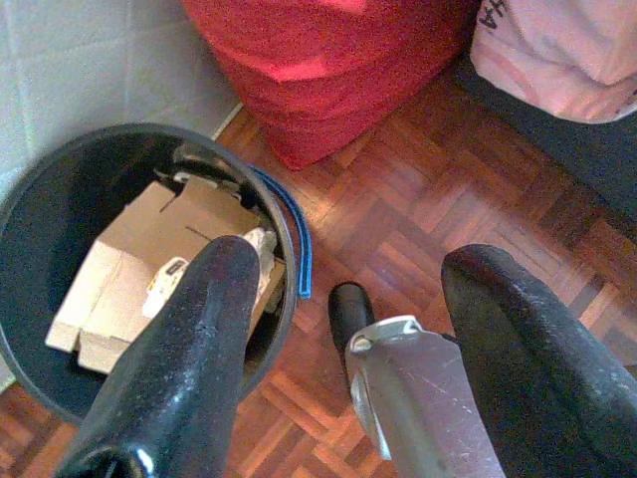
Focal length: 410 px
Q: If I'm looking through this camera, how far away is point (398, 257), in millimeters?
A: about 644 mm
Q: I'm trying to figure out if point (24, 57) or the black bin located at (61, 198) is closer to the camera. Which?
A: point (24, 57)
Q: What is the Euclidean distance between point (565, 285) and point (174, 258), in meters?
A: about 0.590 m
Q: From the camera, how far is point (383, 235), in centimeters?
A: about 64.7 cm
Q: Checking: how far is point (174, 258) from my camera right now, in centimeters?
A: about 49.2 cm
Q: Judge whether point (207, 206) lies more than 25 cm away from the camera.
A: yes
